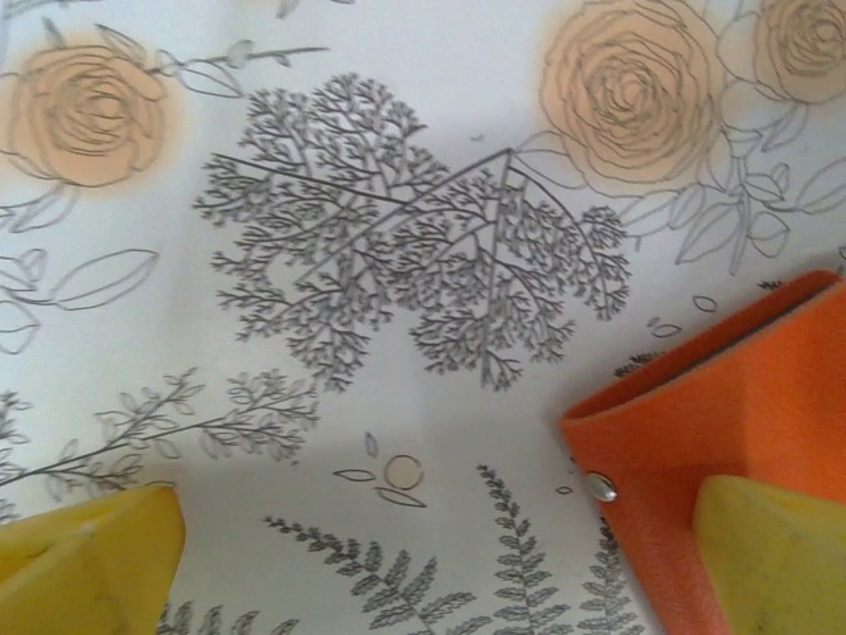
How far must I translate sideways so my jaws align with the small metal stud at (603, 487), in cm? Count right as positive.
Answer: +3.2
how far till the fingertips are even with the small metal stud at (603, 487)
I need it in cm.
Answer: 0.6
